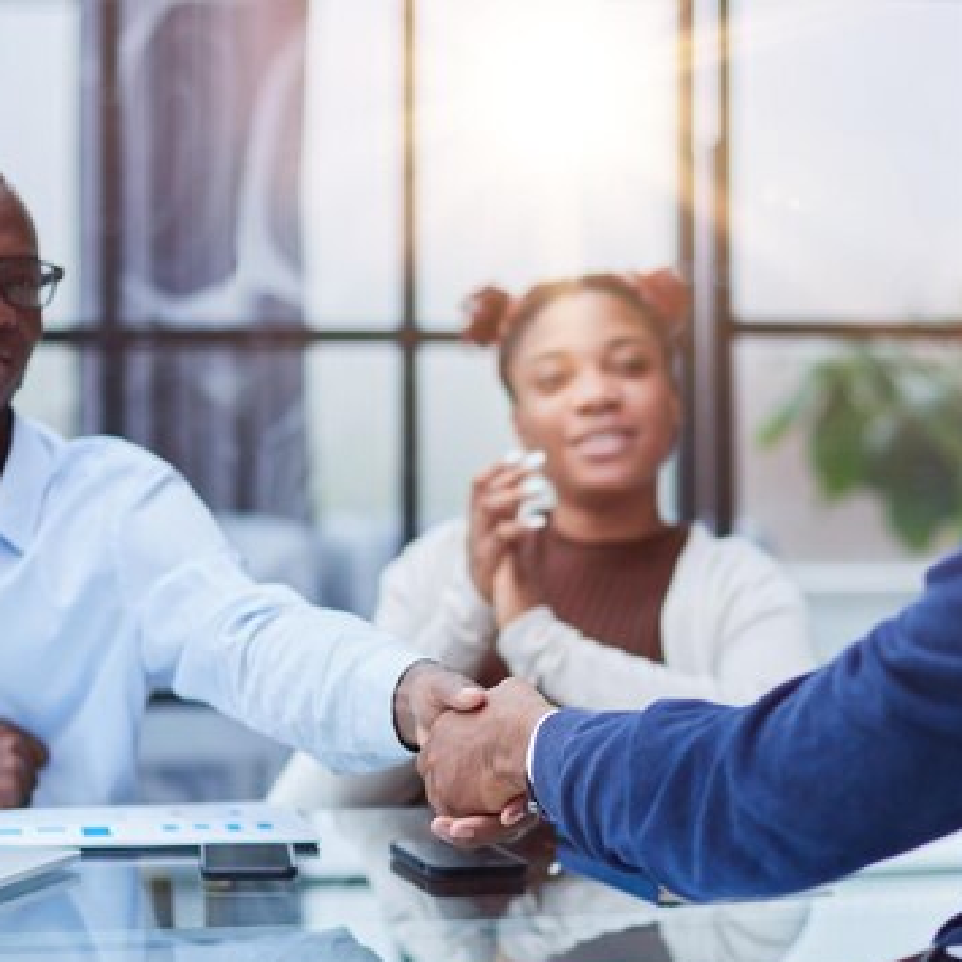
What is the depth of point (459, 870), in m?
1.901
